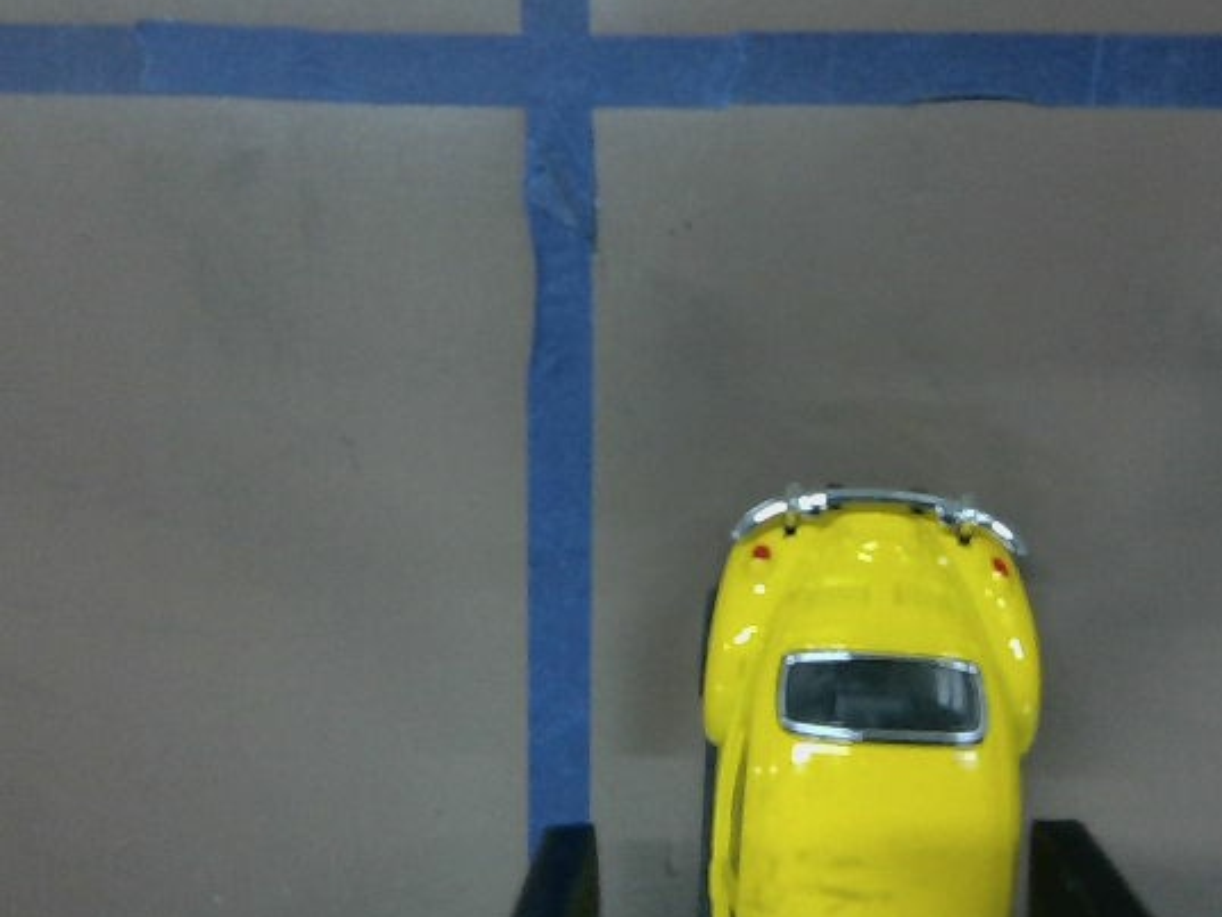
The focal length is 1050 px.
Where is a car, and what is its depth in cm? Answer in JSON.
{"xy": [872, 656], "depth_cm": 13.4}
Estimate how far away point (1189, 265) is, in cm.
15.5
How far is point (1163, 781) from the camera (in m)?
0.17
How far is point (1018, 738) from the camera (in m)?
0.14
